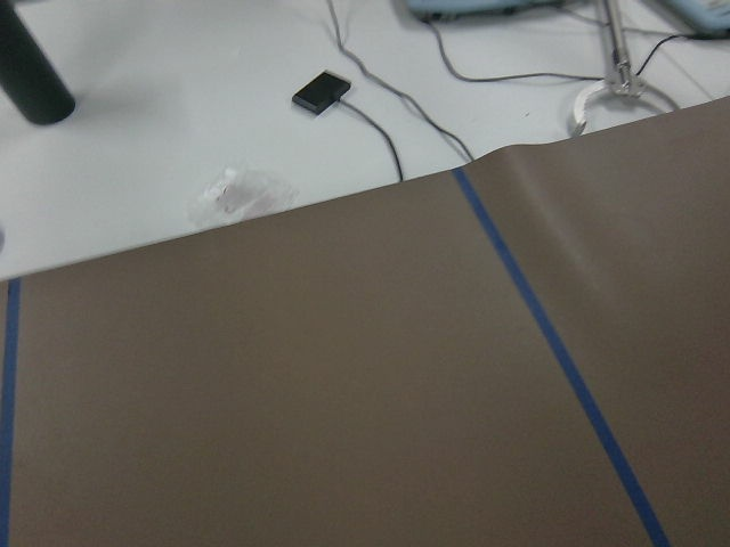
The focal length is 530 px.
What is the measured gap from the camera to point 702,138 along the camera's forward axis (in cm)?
47.1

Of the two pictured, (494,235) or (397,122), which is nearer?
(494,235)

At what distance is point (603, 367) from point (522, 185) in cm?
16.0

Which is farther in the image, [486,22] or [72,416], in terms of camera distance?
[486,22]

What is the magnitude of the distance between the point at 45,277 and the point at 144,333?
8.9 centimetres

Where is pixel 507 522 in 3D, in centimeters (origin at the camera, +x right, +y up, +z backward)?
(9.4, -16.3, -35.0)

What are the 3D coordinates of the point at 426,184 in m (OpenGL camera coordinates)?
(0.050, 0.076, -0.437)

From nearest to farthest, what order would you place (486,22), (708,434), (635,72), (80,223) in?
(708,434) → (80,223) → (635,72) → (486,22)

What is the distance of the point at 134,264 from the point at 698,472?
431 millimetres

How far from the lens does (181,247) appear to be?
1.332 ft

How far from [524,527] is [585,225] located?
237mm

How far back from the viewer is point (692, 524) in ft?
1.148

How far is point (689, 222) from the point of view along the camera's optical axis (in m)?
0.440

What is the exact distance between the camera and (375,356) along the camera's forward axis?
385mm

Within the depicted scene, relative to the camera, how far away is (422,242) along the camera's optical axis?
1.371 ft

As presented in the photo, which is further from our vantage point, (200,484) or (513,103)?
(513,103)

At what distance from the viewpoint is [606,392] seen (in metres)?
0.374

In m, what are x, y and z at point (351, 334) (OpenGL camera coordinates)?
(-0.010, -0.043, -0.389)

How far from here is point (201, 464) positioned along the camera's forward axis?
0.353m

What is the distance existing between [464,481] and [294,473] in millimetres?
115

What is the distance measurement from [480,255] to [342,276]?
0.362 ft

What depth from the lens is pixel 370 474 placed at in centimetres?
35.6

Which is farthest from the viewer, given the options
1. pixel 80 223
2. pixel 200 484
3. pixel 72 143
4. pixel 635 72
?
pixel 635 72
